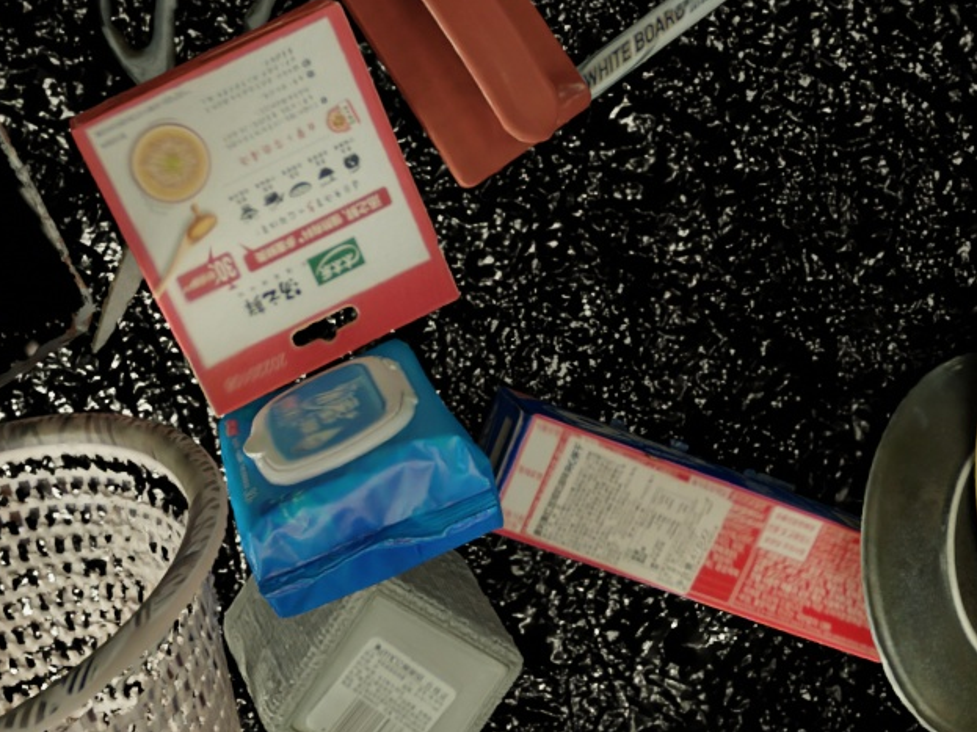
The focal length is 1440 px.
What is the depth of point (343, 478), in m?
0.533
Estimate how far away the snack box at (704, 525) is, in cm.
64.3
